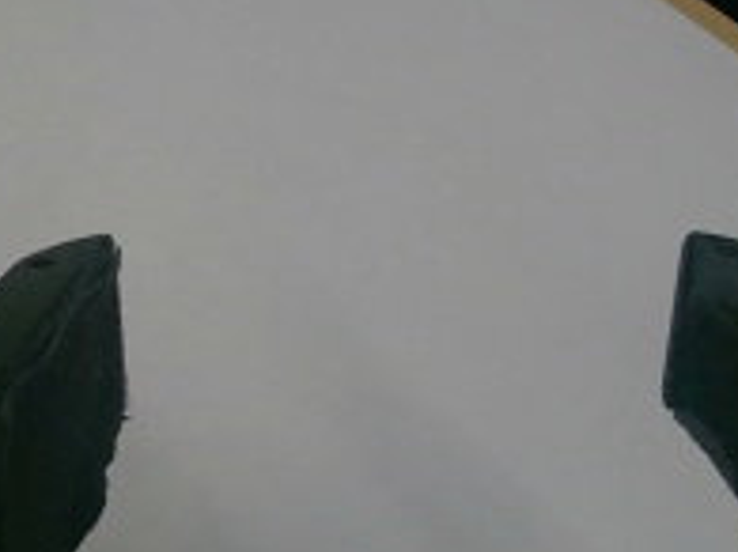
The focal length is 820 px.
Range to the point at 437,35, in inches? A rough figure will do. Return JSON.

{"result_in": 12}

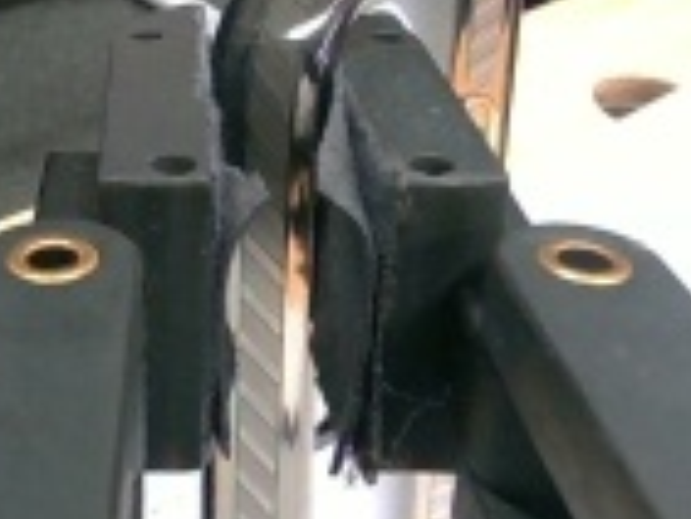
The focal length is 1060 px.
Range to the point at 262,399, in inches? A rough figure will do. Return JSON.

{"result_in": 4}

